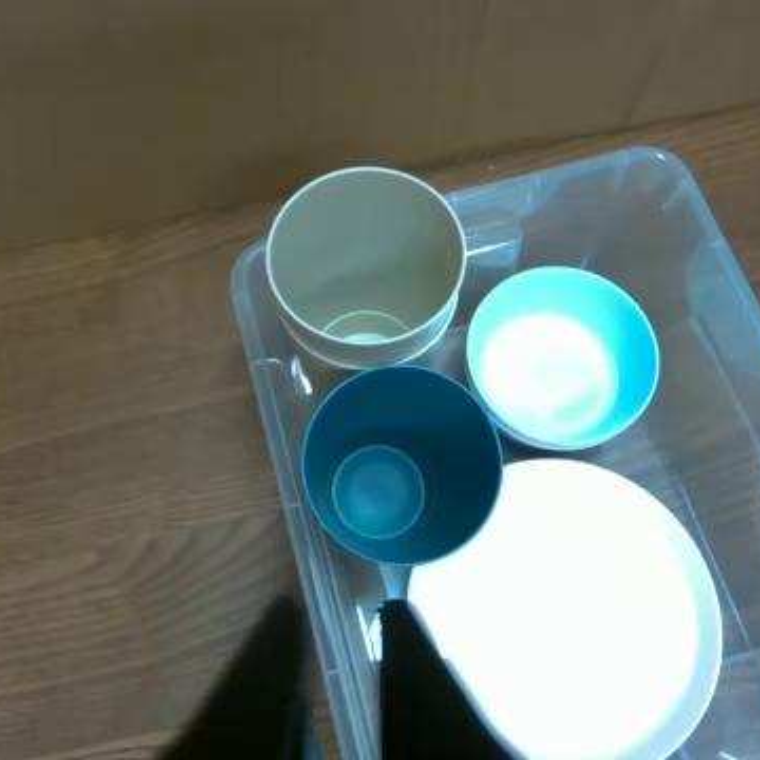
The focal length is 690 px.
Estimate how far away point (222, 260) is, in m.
0.547
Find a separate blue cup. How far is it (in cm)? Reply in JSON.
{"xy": [402, 454], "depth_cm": 47.1}
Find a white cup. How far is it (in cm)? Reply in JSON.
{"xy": [366, 252], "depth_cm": 38.5}
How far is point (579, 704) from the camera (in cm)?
41.0
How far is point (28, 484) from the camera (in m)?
0.492
